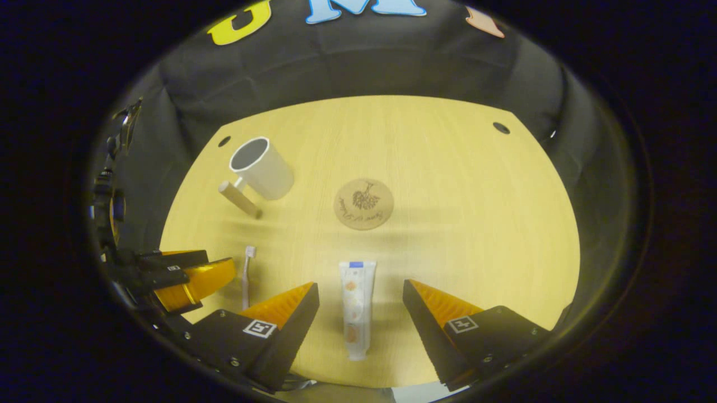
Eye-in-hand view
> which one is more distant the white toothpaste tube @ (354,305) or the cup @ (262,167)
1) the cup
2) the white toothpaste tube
1)
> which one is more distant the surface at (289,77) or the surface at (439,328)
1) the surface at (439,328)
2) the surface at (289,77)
2)
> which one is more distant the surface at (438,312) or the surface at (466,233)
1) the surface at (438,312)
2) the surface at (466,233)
2)
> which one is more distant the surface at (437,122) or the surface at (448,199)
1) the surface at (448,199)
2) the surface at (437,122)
2)
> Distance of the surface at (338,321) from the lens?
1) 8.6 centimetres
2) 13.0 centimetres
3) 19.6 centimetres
3)
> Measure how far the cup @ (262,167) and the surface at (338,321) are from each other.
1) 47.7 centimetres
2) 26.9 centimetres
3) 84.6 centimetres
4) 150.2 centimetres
2)
